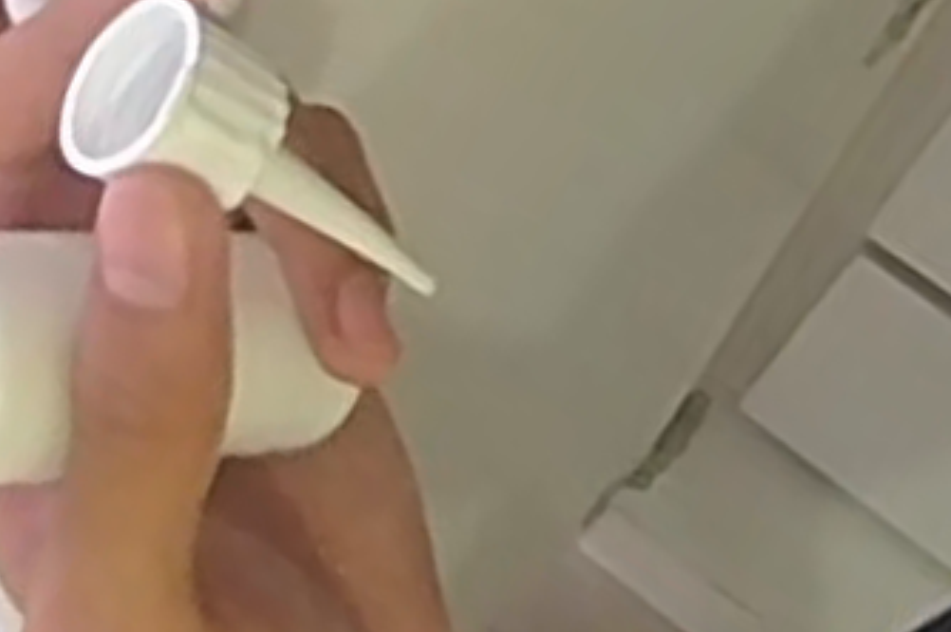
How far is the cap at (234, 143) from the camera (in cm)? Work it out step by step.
Edges: (58, 144), (434, 280)
True size ≈ 4.9 cm
Apparent size = sqrt((434 - 58)^2 + (280 - 144)^2) = 400 px
Focal length ≈ 1940 px
Depth = focal length * true size / apparent size = 1940 * 4.9 / 400 = 23.8 cm
